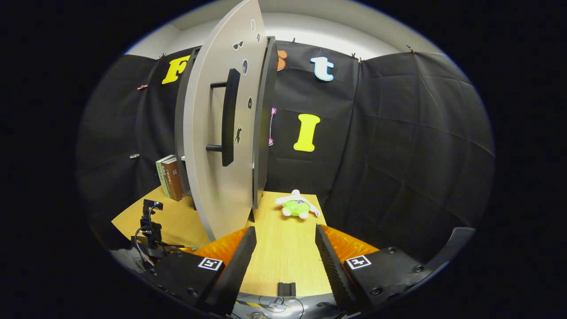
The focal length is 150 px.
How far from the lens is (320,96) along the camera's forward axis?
29.88 inches

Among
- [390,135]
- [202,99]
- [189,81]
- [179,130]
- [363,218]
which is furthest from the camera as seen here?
[363,218]

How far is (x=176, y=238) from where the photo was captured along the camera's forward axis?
0.343 meters

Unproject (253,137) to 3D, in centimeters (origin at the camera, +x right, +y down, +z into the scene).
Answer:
(-9.1, -8.4, 40.0)

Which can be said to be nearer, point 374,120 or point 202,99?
point 202,99

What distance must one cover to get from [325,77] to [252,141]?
2.314 ft

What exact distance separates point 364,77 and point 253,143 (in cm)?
86.6

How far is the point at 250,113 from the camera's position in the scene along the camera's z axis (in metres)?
0.328

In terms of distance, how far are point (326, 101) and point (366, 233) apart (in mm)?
933

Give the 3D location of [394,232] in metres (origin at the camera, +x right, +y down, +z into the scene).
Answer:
(0.541, 0.387, 0.455)

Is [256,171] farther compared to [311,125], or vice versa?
[311,125]

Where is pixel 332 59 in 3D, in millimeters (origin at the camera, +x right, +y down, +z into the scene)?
(323, -784, 658)

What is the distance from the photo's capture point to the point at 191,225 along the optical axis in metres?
0.428

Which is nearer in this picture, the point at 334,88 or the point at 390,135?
the point at 390,135

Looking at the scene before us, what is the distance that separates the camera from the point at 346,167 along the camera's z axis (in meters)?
0.871

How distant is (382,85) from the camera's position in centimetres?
53.3

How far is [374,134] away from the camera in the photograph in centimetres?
65.0

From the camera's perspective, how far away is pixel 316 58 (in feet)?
2.147

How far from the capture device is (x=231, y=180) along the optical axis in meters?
0.242

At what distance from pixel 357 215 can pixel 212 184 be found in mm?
847

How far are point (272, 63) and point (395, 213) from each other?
88.8 cm

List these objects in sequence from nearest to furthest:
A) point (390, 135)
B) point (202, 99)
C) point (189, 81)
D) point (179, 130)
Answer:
point (189, 81) < point (202, 99) < point (179, 130) < point (390, 135)

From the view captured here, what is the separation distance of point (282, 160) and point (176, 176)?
62.2 centimetres
